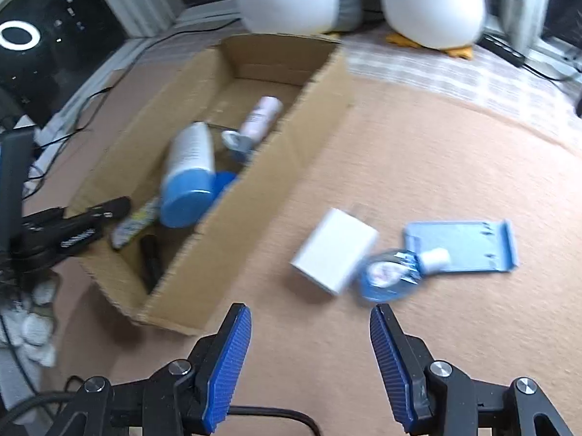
Vertical direction in the photo, the white charger located at 341,241 to the cardboard box located at 217,87: up.
In this photo, the way the white charger located at 341,241 must go, left or right, to reach the cardboard box located at 217,87 is left.
toward the white charger located at 341,241, the camera-relative depth direction for the cardboard box located at 217,87: closer
